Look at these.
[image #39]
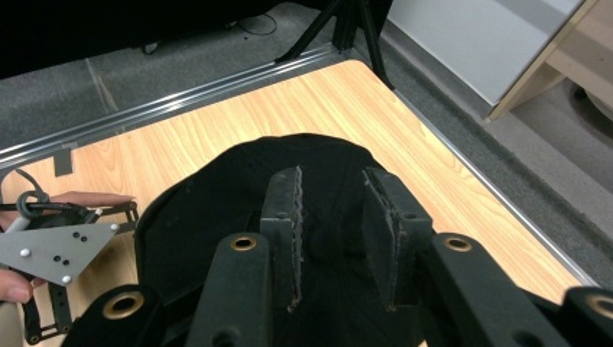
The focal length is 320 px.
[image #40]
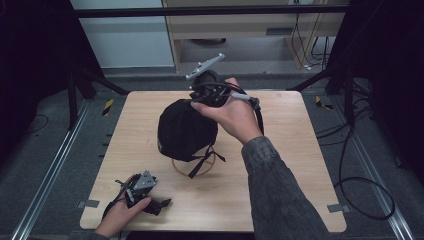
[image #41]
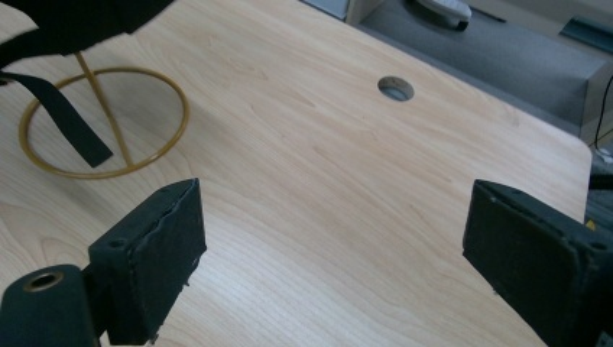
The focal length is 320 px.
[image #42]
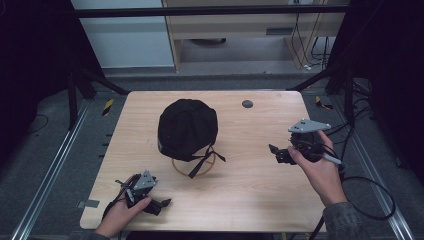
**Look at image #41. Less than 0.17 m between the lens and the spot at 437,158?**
nope

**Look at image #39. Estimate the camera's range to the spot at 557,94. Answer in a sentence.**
The spot at 557,94 sits 1.59 m from the camera.

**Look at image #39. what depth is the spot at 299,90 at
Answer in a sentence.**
From where the picture was taken, the spot at 299,90 is about 0.56 m away.

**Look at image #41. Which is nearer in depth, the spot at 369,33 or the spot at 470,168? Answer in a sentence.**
Comparing the spot at 369,33 with the spot at 470,168, the nearer to the camera is the spot at 470,168.

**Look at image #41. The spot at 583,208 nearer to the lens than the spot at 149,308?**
nope

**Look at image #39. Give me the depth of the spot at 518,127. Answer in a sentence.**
The spot at 518,127 lies at roughly 1.43 m from the camera.

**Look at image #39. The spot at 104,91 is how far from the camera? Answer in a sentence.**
Looking through the camera, the spot at 104,91 is about 1.32 m away.

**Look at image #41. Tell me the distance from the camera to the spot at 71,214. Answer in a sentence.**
From the lens, the spot at 71,214 is about 0.27 m away.

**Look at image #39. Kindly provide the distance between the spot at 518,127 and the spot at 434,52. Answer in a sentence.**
The real-world distance between the spot at 518,127 and the spot at 434,52 is approximately 0.53 m.

